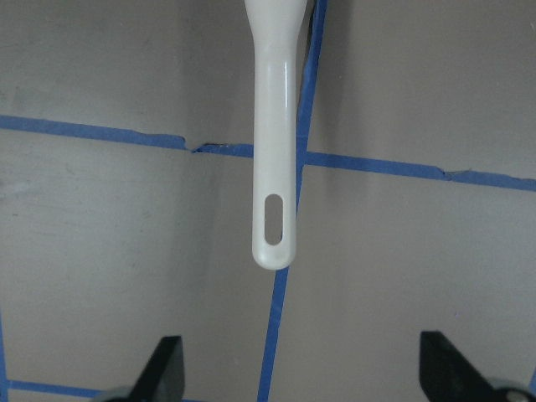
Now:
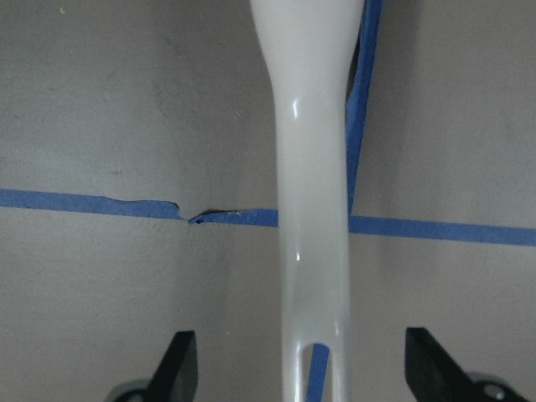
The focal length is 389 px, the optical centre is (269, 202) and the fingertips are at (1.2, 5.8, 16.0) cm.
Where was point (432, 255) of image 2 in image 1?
[361, 183]
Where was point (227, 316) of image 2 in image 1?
[215, 229]
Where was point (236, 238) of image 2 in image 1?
[225, 165]
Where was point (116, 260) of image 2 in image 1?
[136, 180]
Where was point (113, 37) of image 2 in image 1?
[150, 16]
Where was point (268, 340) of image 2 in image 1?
[244, 250]
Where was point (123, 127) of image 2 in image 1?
[151, 80]
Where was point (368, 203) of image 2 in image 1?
[318, 143]
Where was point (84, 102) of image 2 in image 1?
[125, 60]
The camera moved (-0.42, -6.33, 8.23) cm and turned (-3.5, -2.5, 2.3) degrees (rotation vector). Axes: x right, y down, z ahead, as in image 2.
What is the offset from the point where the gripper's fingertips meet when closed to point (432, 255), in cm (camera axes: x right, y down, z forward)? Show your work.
In image 1: (361, 183)
Lens distortion: small
With the camera's turn undone = (361, 183) rotated by (3.5, 2.5, -2.3) degrees = (378, 155)
Disparity in y = 155 - 255 = -100 px
Pixels from centre = 155 - 202 = -47 px
Depth = (focal length * move down - pixels from centre * move ahead) / disparity = (389 * (-6.33) - (-47) * 8.23) / (-100) = (-2462.37 - (-386.81)) / (-100) = -2075.56 / (-100) = 20.8 cm
Right of the camera = (x - centre x) * depth / focal length = (432 - 269) * 20.8 / 389 = 8.7 cm
Down from the camera = (y - centre y) * depth / focal length = (255 - 202) * 20.8 / 389 = 2.8 cm
From the fingertips = (right, down, depth) - fingertips = (8.7, 2.8, 20.8) - (1.2, 5.8, 16.0) = (7.5, -3.0, 4.8) cm
Between the fingers? no
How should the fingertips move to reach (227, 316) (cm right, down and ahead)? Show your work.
In image 1: (215, 229)
Lens distortion: small
With the camera's turn undone = (215, 229) rotated by (3.5, 2.5, -2.3) degrees = (233, 207)
Disparity in y = 207 - 316 = -109 px
Pixels from centre = 207 - 202 = 5 px
Depth = (focal length * move down - pixels from centre * move ahead) / disparity = (389 * (-6.33) - 5 * 8.23) / (-109) = (-2462.37 - 41.15) / (-109) = -2503.52 / (-109) = 23.0 cm
Right of the camera = (x - centre x) * depth / focal length = (227 - 269) * 23.0 / 389 = -2.5 cm
Down from the camera = (y - centre y) * depth / focal length = (316 - 202) * 23.0 / 389 = 6.7 cm
From the fingertips = (right, down, depth) - fingertips = (-2.5, 6.7, 23.0) - (1.2, 5.8, 16.0) = (-3.7, 0.9, 7.0) cm
Between the fingers? no
